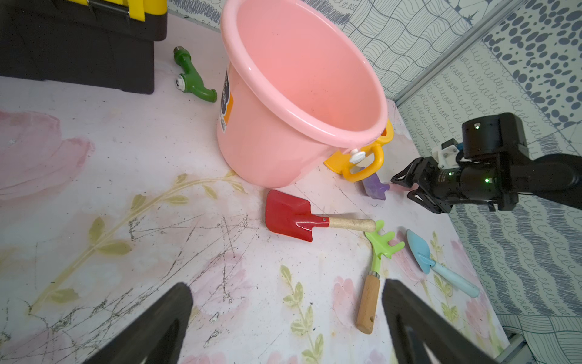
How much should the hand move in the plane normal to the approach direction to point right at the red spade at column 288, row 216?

0.1in to the right, 4.6in down

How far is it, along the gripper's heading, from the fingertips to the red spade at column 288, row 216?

8.2in

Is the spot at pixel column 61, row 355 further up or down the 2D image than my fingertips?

down

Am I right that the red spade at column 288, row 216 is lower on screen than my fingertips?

no

